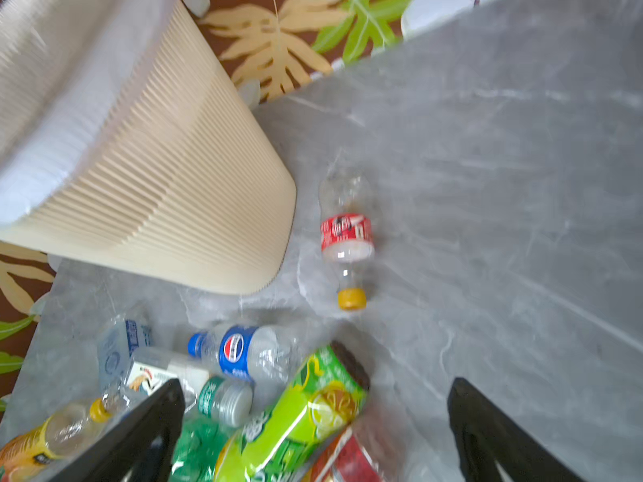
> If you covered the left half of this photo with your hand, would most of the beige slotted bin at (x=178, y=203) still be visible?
No
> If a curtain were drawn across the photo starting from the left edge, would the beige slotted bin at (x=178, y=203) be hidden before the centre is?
Yes
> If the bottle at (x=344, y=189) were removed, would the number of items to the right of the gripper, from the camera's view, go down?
Yes
